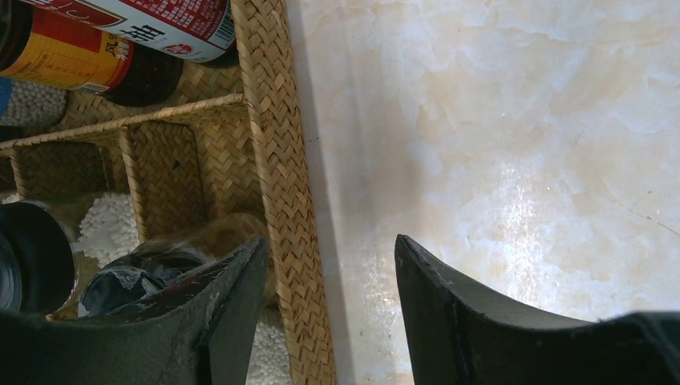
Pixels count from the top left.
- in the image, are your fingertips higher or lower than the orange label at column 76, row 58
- Lower.
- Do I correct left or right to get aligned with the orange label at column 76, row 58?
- Left.
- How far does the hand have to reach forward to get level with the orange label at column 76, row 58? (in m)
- 0.08m.
